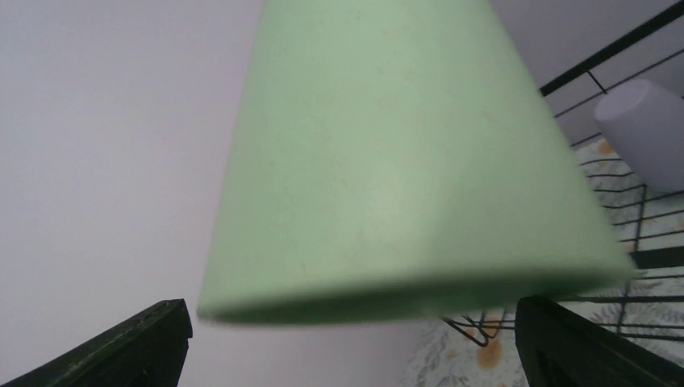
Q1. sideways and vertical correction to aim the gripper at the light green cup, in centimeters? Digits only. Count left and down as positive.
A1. (-0.9, -4.5)

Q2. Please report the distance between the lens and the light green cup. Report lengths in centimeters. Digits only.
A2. 5.6

